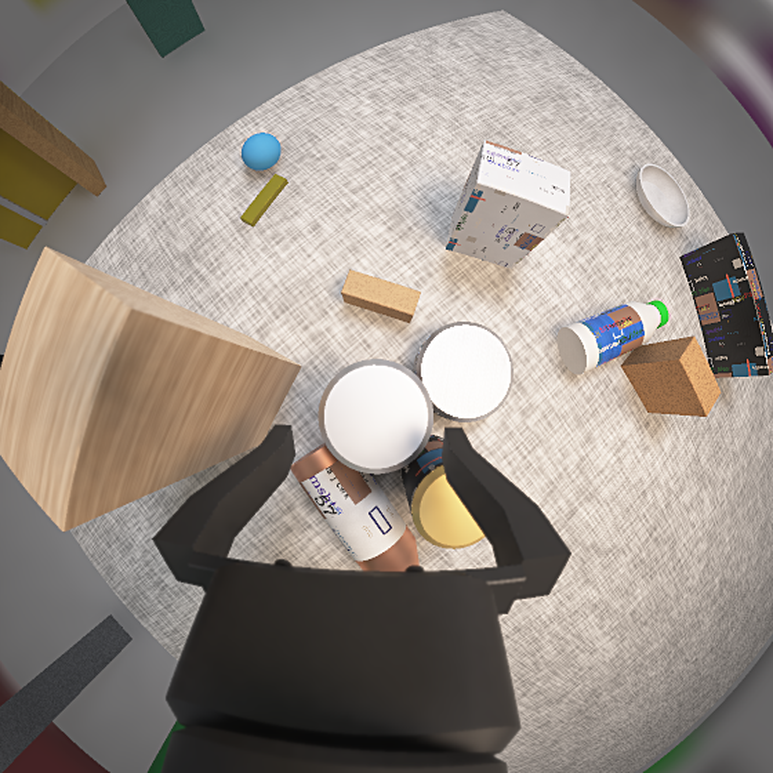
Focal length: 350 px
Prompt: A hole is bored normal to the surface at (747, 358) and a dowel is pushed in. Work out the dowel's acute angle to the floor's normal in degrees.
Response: 90

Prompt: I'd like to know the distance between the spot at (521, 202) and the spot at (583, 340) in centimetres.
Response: 13.7

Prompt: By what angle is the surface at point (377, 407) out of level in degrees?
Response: 0

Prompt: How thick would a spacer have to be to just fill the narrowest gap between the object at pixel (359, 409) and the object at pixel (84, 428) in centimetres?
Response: 4.5

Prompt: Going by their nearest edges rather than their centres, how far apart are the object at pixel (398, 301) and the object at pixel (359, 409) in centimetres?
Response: 4.9

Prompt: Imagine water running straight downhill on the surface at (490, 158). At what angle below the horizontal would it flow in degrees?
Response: 1

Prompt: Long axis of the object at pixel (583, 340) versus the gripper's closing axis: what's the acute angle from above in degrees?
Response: 21

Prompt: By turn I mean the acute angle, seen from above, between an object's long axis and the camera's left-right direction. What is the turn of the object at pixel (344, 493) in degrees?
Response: 57

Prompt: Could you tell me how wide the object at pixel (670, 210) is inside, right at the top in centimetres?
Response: 8.7

